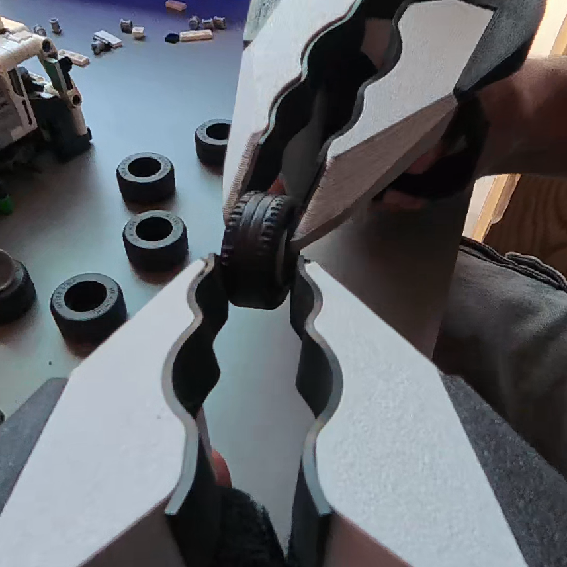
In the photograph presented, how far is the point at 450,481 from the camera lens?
0.247 ft

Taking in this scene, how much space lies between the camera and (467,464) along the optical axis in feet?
0.26

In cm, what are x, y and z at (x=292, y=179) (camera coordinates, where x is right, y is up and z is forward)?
(0.3, 3.6, 19.8)

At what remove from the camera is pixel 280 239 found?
0.14 meters

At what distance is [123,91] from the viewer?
1.187 feet

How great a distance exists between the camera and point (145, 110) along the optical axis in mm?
348

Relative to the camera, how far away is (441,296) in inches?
9.87

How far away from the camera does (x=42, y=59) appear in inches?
10.64

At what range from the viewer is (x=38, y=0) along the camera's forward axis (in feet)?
1.50

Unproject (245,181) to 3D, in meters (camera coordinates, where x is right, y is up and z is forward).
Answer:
(-0.011, 0.027, 0.148)

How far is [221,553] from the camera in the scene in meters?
0.14
